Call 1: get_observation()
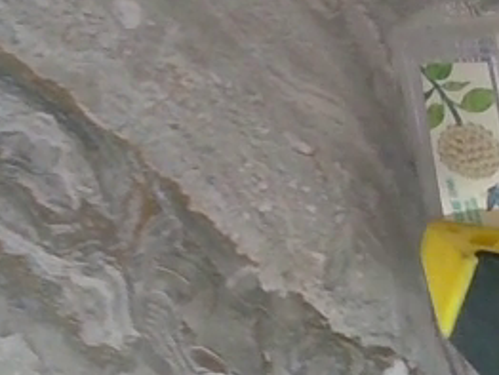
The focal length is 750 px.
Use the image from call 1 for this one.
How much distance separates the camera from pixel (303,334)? ~10.9 in
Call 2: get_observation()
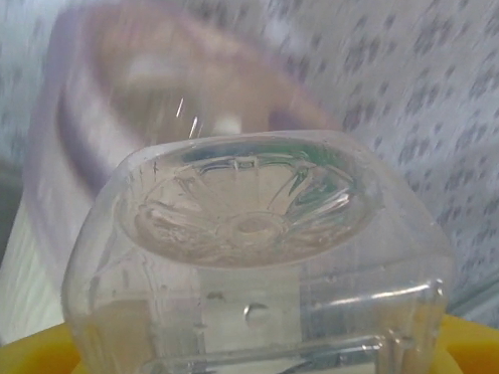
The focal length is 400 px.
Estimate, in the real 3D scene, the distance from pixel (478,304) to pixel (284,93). ~28.2 in
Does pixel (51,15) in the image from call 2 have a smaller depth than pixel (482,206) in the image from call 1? No
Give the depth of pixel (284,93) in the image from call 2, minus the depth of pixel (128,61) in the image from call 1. 7.1 in
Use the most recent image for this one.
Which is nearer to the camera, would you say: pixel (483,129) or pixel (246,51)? Pixel (246,51)
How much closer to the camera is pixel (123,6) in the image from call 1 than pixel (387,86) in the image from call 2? 10.2 in
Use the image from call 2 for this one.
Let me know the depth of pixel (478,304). ~33.1 in
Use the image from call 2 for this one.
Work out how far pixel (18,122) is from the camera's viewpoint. ~19.1 in
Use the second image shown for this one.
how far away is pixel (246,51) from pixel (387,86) ~7.9 in
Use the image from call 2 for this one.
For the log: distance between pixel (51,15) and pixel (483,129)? ~22.6 in
